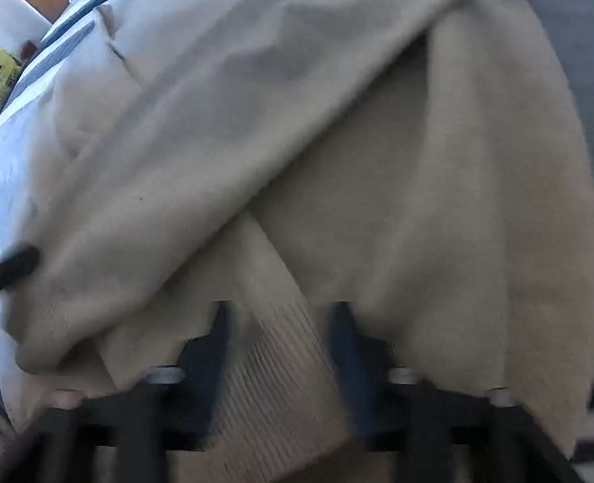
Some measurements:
### How much distance separates the camera from the spot at (229, 51) in cm?
15.2

### The spot at (133, 173) or the spot at (96, 86): which one is nearer the camera?
spot at (133, 173)

### Quick one: the spot at (306, 395) nearer the lens than the spot at (409, 425)?
no

### What's the camera depth reading for the spot at (220, 98) in cm?
14.1

### Depth reading at the spot at (379, 74) in cm?
12.3

### How much distance lies between the spot at (96, 86) and the spot at (229, 51), point to point in cm?
14.1

